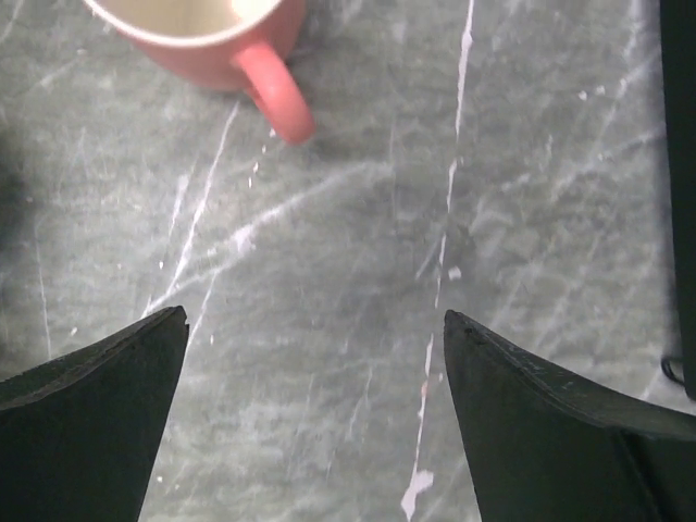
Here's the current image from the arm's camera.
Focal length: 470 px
The point at (x=74, y=245) — depth?
[A] 73.3 centimeters [B] 51.3 centimeters [C] 25.2 centimeters [D] 36.0 centimeters
C
In the actual world, the point at (x=581, y=143) is how far from the point at (x=225, y=359)?
[A] 23.5 centimeters [B] 41.2 centimeters [C] 13.5 centimeters
A
Compare the depth of the point at (x=141, y=337) and the point at (x=470, y=61); which is closer to the camera?
[A] the point at (x=470, y=61) [B] the point at (x=141, y=337)
B
Please tell me the depth of the point at (x=581, y=143) as seen from the camera.
[A] 56.5 centimeters [B] 6.0 centimeters [C] 26.8 centimeters [D] 12.7 centimeters
C
i need the depth for the point at (x=469, y=44)
[A] 108.5 centimeters [B] 25.8 centimeters [C] 41.6 centimeters [D] 67.2 centimeters
B
What's the straight distance from the point at (x=141, y=337) over to the point at (x=470, y=61)?
[A] 62.0 centimeters [B] 37.5 centimeters [C] 22.7 centimeters [D] 13.7 centimeters
C
